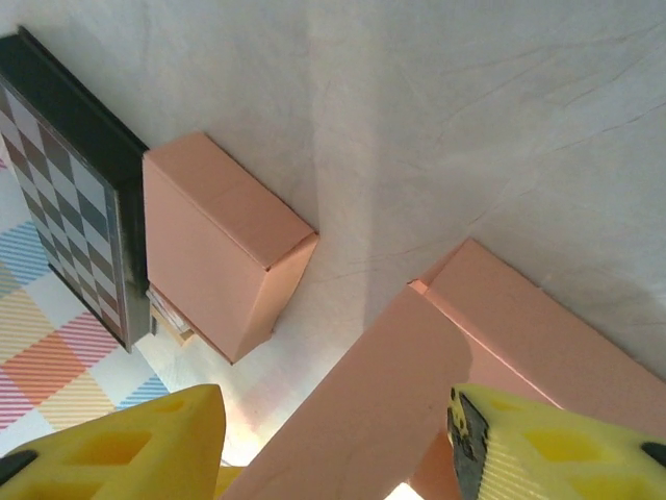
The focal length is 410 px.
Input: Looking at this photo directly, which side of the picture is the box at pixel column 230, row 250 on, right or left?
A: right
B: left
Output: B
Input: Sliding the box at pixel column 230, row 250 straight sideways out of the frame, which way is the shorter trip, left or right?
A: right
B: left
Output: B
